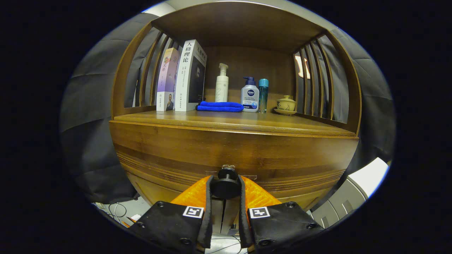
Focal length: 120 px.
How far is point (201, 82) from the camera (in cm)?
37.9
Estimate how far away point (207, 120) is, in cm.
16.6
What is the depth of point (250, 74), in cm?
45.0
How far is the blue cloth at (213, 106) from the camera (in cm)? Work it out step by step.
True size ~ 13.4 cm
Edge pixels: (197, 106), (243, 107)
Apparent size = sqrt((243 - 197)**2 + (107 - 106)**2) = 46 px
Distance from the camera = focal length * true size / apparent size = 120 * 13.4 / 46 = 35.0 cm
